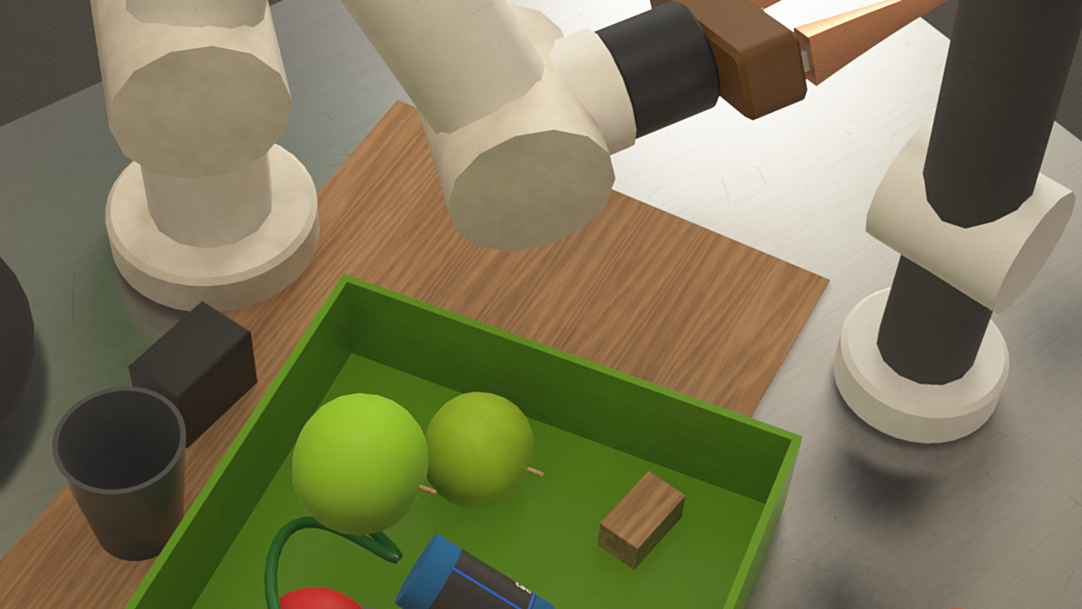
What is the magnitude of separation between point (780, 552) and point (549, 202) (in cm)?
25.9

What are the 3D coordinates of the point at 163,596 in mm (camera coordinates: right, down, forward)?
(-210, 162, 1002)

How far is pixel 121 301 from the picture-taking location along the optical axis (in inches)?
47.27

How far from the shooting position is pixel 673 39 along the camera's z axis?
1.14 meters

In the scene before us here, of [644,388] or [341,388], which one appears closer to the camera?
[644,388]

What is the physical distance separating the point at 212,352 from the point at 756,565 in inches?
13.91

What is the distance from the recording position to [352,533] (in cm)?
101.4

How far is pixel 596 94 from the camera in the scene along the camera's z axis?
1126mm

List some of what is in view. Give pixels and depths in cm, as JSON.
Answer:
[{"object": "cup", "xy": [121, 457], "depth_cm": 107.9}]

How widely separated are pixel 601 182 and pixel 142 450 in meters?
0.33

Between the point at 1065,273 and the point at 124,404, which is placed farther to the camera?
the point at 1065,273

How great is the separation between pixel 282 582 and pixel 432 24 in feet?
1.11

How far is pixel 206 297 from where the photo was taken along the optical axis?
117.9 centimetres

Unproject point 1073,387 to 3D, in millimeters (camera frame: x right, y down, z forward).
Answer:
(350, 55, 1187)

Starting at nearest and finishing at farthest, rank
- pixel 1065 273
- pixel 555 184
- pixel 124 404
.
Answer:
pixel 124 404 → pixel 555 184 → pixel 1065 273

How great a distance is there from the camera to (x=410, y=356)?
115.2 cm

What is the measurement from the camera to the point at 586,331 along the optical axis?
3.931 ft

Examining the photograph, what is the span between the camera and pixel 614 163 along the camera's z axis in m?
1.30
